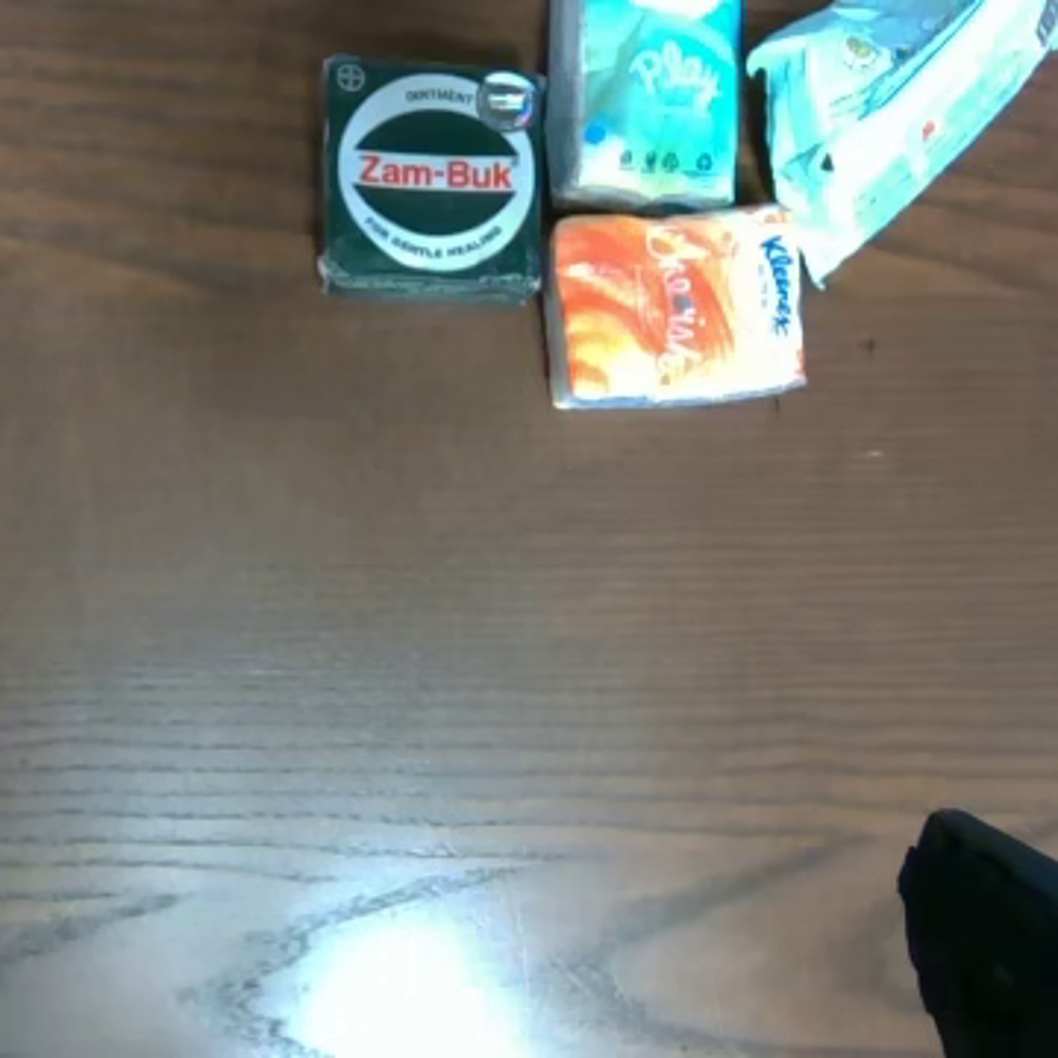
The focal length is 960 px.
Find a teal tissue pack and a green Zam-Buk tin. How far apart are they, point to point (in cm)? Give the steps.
Teal tissue pack: at (648, 54), depth ≈ 26.7 cm
Green Zam-Buk tin: at (433, 136), depth ≈ 26.9 cm
Difference across the image ≈ 6.5 cm
Depth difference = 26.9 - 26.7 = 0.2 cm
Straight-line distance = sqrt(difference across the image^2 + depth difference^2) = sqrt(6.5^2 + 0.2^2) = 6.5 cm
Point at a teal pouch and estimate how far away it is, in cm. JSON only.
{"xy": [894, 72], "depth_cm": 26.6}
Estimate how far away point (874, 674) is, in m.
0.316
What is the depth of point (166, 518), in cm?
28.6
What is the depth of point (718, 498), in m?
0.308
